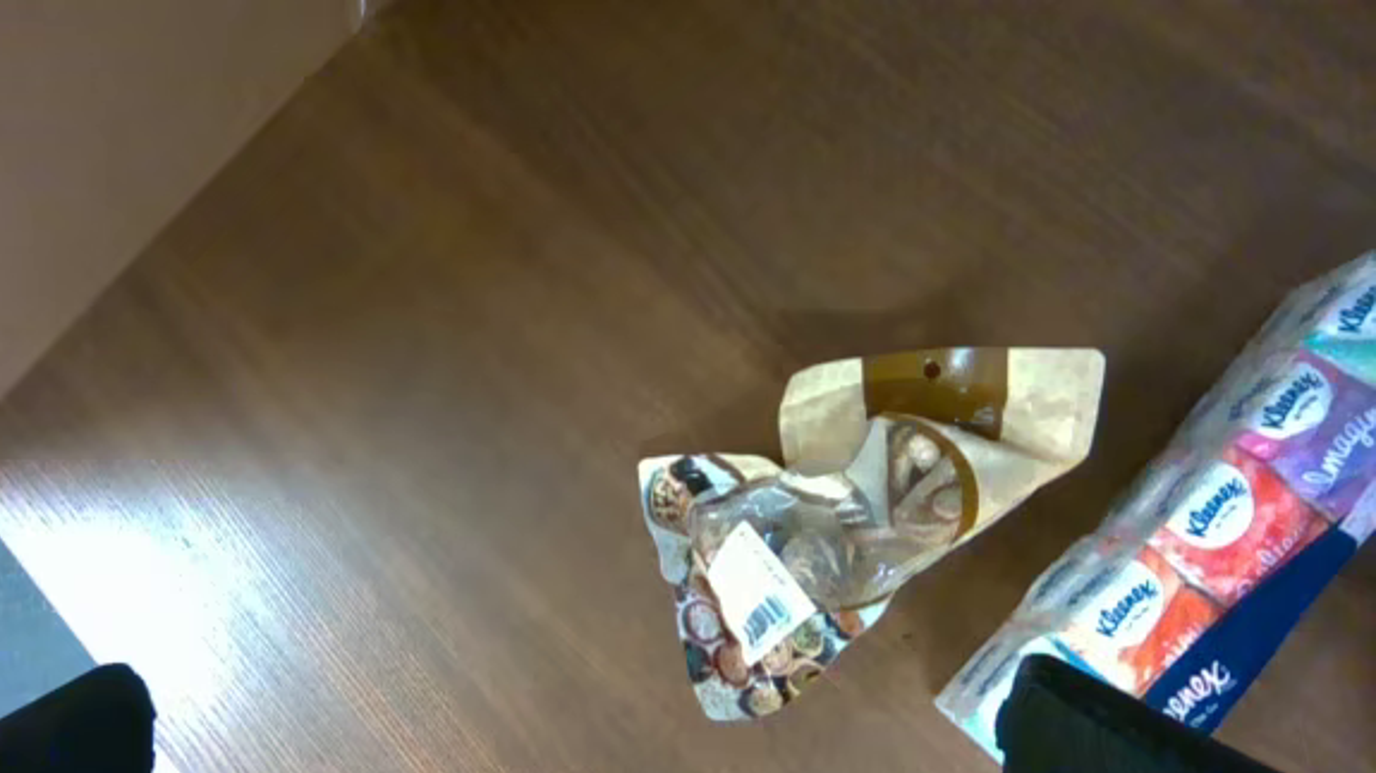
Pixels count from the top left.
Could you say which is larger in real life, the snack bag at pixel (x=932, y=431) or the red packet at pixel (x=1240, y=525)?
The snack bag.

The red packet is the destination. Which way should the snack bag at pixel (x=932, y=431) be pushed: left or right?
Right.

